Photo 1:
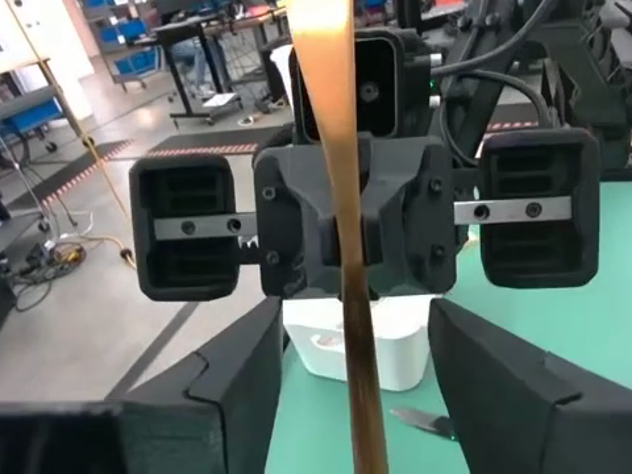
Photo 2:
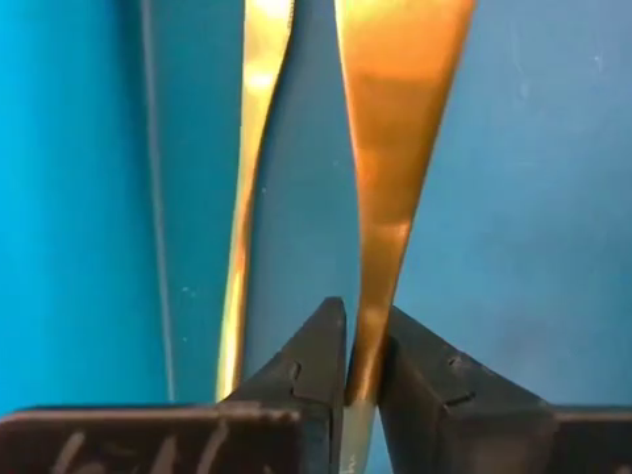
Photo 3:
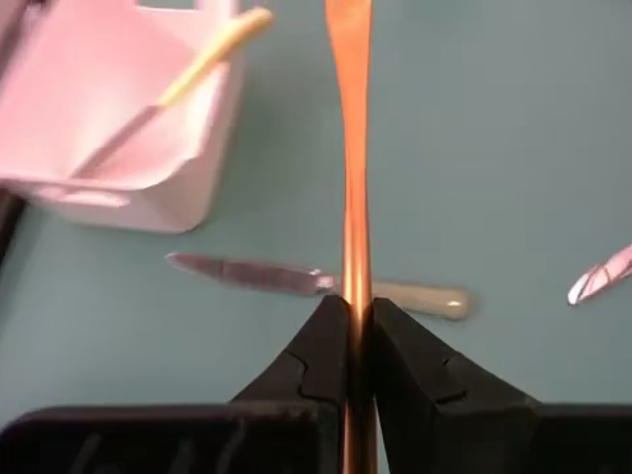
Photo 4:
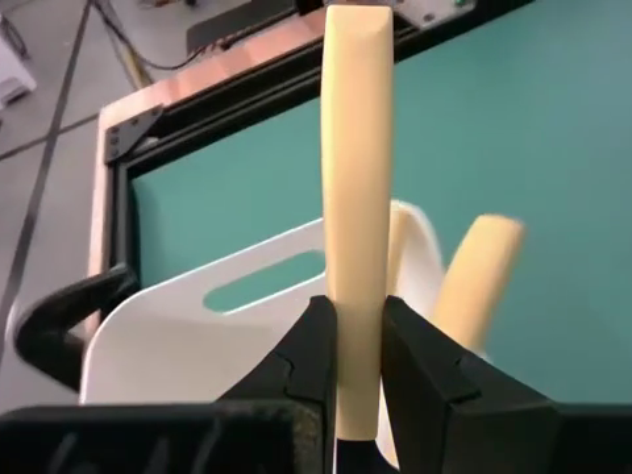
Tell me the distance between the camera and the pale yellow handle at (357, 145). 0.09 meters
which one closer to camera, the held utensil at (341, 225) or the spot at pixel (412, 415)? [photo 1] The held utensil at (341, 225)
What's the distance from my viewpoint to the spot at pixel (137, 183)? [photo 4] 0.36 meters
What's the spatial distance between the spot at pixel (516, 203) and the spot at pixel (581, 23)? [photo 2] 0.05 meters
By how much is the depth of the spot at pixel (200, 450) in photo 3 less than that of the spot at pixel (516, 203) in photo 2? 0.08 meters
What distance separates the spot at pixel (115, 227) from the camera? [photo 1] 2.85 meters
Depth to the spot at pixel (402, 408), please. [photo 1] 0.38 meters
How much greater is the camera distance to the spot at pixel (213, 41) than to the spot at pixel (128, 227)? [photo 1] 1.61 meters
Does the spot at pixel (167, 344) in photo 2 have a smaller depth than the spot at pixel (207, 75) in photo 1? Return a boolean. True
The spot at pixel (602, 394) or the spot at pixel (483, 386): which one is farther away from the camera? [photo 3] The spot at pixel (602, 394)
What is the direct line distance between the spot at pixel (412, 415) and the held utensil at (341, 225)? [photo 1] 0.32 meters
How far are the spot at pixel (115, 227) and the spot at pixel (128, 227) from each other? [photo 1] 0.11 meters
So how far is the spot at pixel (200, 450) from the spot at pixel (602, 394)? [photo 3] 0.31 meters
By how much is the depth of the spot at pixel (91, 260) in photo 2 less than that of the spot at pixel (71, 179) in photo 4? 2.02 meters
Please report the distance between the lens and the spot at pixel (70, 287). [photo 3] 0.31 meters
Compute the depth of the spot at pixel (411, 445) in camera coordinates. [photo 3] 0.07 meters
